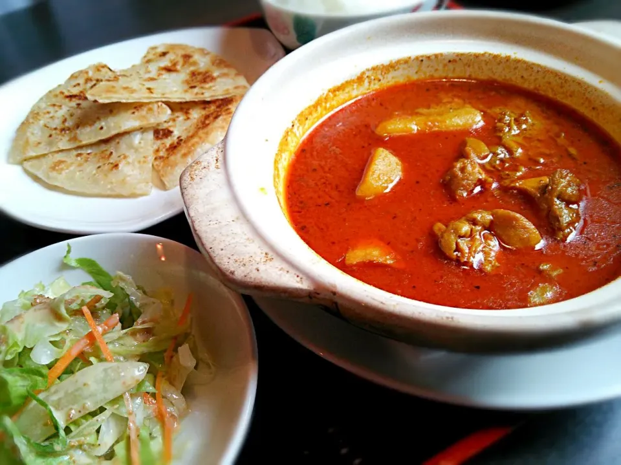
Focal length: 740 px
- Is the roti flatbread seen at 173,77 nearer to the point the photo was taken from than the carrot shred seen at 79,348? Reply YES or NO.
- NO
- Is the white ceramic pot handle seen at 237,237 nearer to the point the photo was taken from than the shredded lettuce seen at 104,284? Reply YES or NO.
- YES
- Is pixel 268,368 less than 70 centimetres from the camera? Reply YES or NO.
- YES
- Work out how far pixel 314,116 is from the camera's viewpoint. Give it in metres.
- 0.361 metres
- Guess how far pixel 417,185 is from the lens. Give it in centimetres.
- 33.1 centimetres
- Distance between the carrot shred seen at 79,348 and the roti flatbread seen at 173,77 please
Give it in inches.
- 7.8 inches
